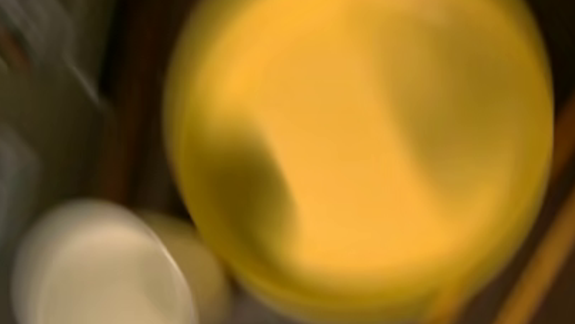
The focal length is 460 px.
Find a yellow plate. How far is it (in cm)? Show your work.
Pixel: (358, 112)
Edge pixels: (171, 152), (550, 152)
Span in pixels = 550 − 171 = 379 px
True span ≈ 19.1 cm
Distance from the camera = focal length × true span ÷ span in pixels = 460 × 19.1 ÷ 379 = 23.2 cm
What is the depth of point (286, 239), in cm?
25.5
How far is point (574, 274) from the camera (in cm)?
22.8
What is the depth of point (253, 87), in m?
0.256
